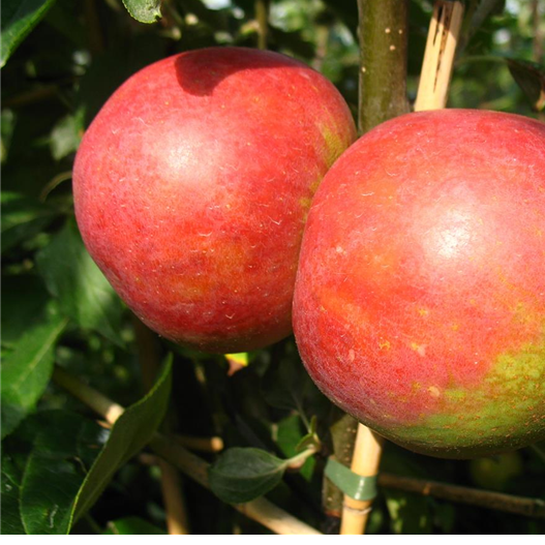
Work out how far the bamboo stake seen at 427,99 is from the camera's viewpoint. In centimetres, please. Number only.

28.4

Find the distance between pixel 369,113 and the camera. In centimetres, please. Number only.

28.6

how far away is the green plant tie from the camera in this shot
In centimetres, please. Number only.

29.1

